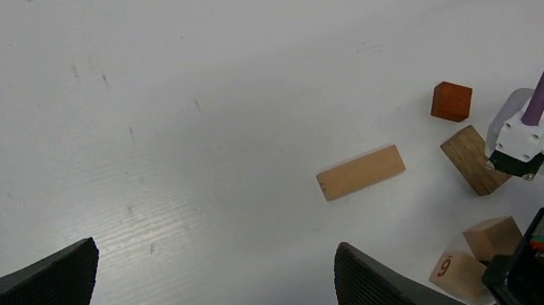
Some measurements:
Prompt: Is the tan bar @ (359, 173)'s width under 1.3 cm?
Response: No.

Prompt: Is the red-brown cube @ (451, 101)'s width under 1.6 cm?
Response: No.

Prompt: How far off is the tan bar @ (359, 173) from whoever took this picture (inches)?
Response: Close to 14.2 in.

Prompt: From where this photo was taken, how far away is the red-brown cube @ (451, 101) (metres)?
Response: Maybe 0.375 m.

